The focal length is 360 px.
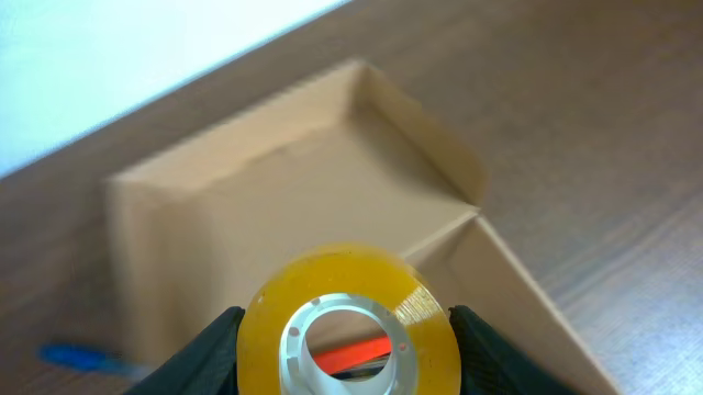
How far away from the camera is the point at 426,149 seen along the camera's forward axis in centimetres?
25.2

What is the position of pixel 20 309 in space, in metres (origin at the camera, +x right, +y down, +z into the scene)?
(-0.295, 0.099, 0.314)

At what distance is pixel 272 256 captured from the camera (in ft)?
0.743

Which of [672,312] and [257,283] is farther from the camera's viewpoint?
[672,312]

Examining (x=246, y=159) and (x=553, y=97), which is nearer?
(x=246, y=159)

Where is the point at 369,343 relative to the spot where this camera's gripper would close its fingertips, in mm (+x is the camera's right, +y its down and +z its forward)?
(13, 75, 170)

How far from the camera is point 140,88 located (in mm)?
386

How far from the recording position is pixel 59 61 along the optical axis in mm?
325

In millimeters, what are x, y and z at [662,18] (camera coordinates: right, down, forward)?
(356, -207, 406)

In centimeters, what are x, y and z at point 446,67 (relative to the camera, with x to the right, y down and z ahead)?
(10.4, -14.6, 39.5)

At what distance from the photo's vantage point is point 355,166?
258 millimetres

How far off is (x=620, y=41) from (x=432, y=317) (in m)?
0.470

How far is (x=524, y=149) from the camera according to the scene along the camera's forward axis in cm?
34.8

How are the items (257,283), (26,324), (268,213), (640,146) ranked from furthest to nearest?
(640,146) → (26,324) → (268,213) → (257,283)

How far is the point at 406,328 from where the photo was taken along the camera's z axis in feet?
0.263

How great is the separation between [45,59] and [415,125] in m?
0.335

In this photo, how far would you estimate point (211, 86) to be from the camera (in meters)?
0.404

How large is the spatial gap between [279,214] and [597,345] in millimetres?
263

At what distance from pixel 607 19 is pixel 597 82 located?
10.0 cm

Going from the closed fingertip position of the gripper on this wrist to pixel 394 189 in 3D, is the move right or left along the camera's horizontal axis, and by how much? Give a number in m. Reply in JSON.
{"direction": "right", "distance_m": 0.029}

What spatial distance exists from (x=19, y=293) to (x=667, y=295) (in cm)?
55.8

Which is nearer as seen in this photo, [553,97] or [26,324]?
[26,324]

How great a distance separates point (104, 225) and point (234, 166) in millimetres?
175

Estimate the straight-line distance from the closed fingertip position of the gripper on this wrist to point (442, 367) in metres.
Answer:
0.027

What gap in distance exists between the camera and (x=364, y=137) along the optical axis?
27.2cm

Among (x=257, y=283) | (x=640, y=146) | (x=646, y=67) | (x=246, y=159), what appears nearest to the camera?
(x=257, y=283)

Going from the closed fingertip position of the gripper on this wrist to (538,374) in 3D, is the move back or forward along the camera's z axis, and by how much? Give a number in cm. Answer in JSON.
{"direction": "back", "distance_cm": 3.5}
